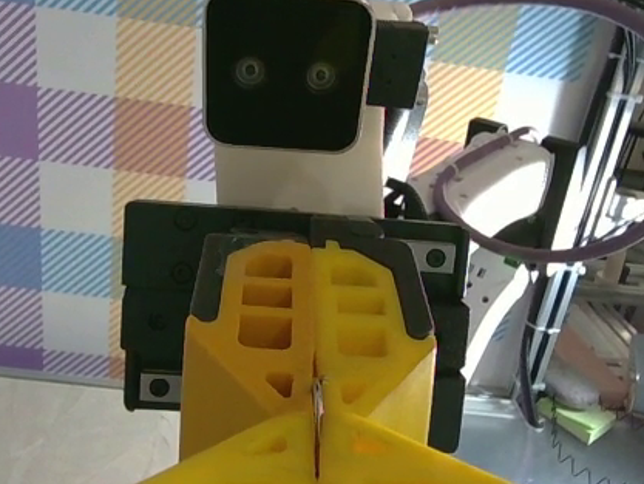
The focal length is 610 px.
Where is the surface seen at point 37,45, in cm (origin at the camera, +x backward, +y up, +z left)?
(-65.7, 21.8, 31.6)

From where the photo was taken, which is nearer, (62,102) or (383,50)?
(383,50)

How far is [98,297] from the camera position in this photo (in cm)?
78.5

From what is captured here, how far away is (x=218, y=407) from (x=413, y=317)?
4.3 cm

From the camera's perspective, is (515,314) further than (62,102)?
Yes

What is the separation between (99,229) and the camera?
0.749m

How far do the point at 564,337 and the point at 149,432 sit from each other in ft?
2.054

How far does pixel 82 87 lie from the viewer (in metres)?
0.678

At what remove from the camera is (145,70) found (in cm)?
67.3

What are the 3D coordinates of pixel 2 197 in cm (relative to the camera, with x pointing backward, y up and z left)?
(-72.6, 5.5, 38.9)

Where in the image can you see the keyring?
[317,409]

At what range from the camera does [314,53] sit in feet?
0.489

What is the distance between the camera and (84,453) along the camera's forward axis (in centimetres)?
64.0

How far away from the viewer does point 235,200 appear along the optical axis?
0.176 meters

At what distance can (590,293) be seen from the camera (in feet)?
3.868

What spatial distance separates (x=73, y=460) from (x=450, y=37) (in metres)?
0.608

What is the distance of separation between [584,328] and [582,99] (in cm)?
49.6
